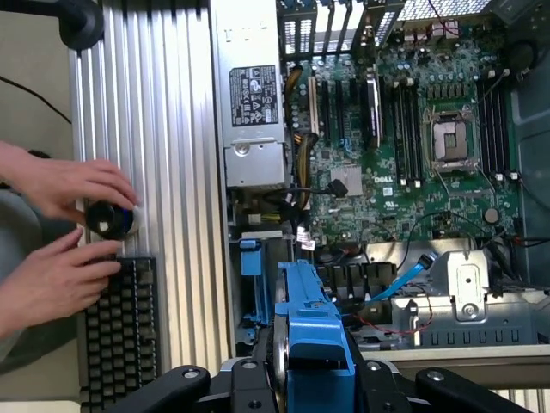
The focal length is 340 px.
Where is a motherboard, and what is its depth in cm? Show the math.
Location: (413, 147)
Edges: (395, 31), (412, 238)
Apparent size = sqrt((412 - 395)^2 + (238 - 31)^2) = 208 px
Real size: about 30.5 cm
Depth = focal length * real size / apparent size = 340 * 30.5 / 208 = 49.9 cm
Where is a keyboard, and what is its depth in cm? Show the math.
Location: (120, 328)
Edges: (85, 336), (157, 333)
Apparent size = sqrt((157 - 85)^2 + (336 - 333)^2) = 72 px
Real size: about 11.0 cm
Depth = focal length * real size / apparent size = 340 * 11.0 / 72 = 51.9 cm
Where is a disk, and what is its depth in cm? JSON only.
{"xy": [311, 323], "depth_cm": 10.8}
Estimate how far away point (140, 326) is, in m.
0.512
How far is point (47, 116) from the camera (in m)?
1.490
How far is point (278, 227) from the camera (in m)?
0.448
